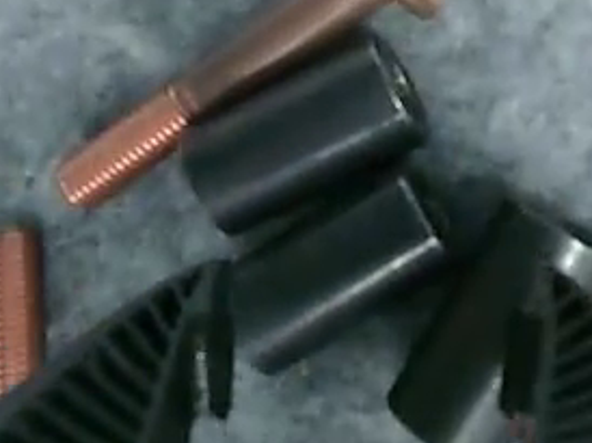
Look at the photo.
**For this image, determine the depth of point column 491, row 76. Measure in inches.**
5

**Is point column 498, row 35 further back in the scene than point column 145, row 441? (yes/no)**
Yes.

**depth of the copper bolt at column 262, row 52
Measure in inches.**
6

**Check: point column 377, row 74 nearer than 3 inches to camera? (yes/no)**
No.

